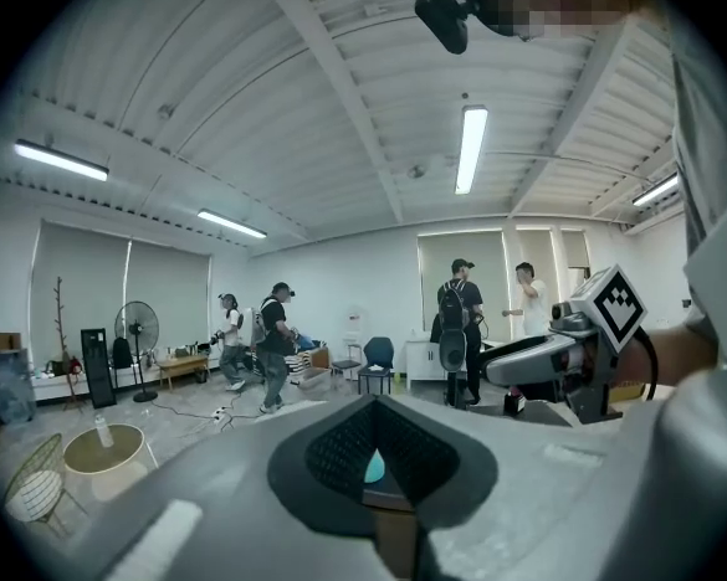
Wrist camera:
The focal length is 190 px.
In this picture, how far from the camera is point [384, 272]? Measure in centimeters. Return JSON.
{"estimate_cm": 326.0}
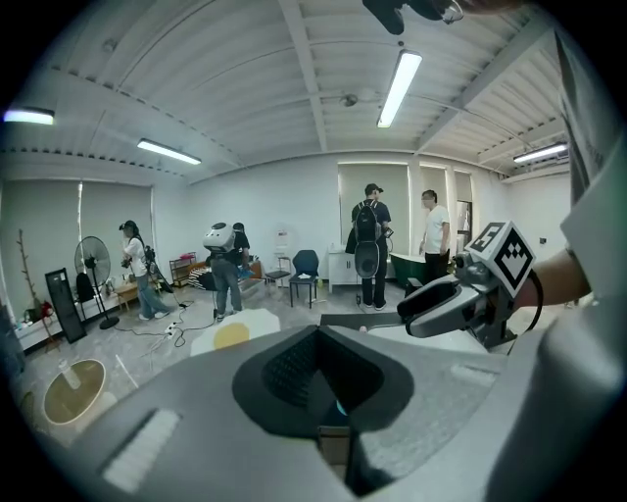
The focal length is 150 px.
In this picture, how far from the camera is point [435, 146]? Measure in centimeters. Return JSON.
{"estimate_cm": 208.9}
